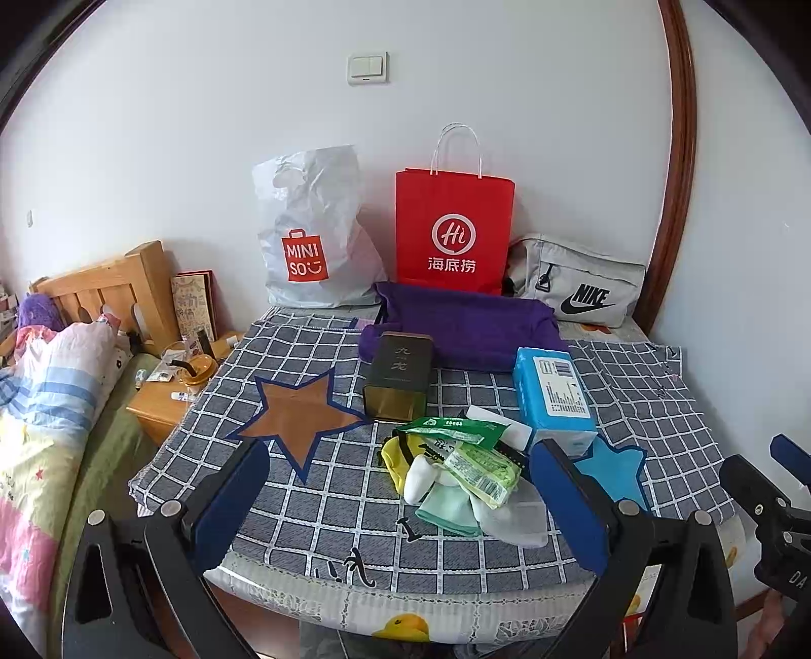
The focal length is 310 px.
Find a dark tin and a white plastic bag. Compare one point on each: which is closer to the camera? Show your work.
Dark tin: at (397, 374), depth: about 38.8 cm
White plastic bag: at (308, 232), depth: about 50.1 cm
Depths: 38.8 < 50.1
Closer: dark tin
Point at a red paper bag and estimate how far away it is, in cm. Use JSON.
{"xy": [452, 232], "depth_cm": 56.9}
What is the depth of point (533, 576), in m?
0.23
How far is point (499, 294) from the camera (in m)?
0.64
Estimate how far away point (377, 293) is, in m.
0.63
